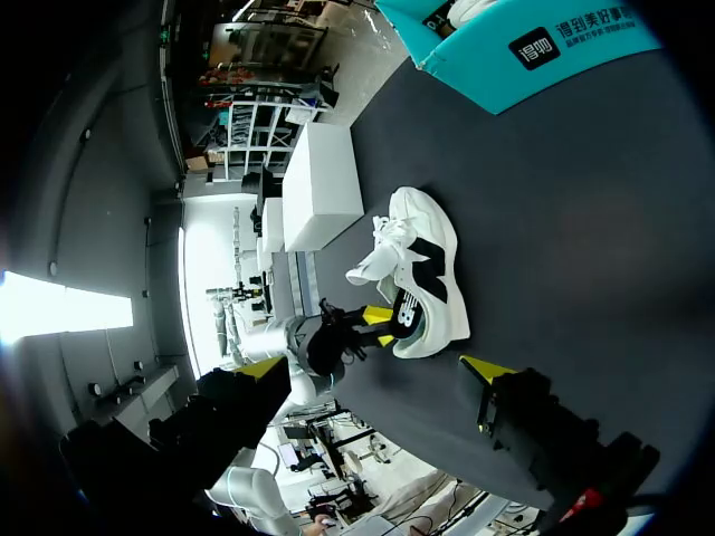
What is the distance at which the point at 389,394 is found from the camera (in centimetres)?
58.0

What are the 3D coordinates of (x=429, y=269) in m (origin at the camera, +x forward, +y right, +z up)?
(0.345, 0.083, 0.008)

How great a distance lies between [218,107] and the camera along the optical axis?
2.014 meters

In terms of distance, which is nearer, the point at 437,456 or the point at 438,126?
the point at 438,126

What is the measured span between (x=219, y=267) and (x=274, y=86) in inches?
136.73

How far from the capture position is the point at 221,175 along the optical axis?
12.953ft

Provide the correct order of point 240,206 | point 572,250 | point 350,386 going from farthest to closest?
point 240,206 > point 350,386 > point 572,250

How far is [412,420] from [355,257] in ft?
1.535

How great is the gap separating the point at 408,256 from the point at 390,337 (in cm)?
13.1

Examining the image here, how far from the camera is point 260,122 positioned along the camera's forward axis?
3198 millimetres

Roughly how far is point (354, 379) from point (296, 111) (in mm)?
3494

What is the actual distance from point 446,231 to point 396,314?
0.495 feet

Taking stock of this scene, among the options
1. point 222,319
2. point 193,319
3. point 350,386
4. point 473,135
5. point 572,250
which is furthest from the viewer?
point 193,319

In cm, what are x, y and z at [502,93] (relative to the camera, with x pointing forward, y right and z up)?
(20.4, 16.8, 23.9)

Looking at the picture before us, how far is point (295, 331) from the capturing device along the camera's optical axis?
416 millimetres

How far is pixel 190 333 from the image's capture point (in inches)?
138.55

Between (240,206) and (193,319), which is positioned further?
(240,206)

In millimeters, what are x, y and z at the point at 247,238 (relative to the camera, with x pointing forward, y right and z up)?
(4211, -2561, 735)

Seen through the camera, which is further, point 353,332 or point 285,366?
point 353,332

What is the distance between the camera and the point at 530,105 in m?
0.203

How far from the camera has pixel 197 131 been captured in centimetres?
214.5

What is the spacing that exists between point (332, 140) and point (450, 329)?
57.5 cm

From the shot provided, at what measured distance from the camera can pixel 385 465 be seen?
7.286 feet
